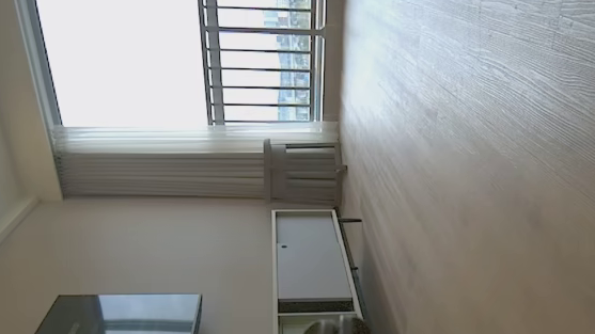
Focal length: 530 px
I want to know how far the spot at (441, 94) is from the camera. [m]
1.588 m
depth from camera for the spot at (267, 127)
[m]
3.888 m
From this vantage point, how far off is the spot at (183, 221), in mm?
3527 mm
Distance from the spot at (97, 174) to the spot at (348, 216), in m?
1.807 m
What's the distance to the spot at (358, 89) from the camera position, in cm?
314.1 cm
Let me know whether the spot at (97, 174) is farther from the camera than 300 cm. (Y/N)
Y
